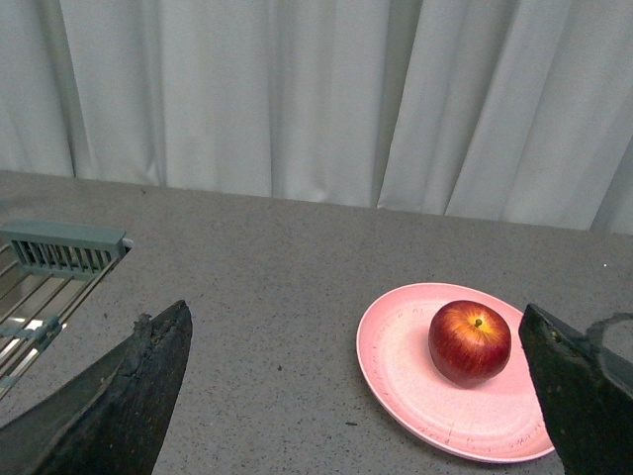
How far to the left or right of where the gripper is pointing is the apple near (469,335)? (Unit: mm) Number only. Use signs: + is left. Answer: -138
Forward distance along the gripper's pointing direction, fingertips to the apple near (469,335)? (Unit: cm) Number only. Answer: 20.5
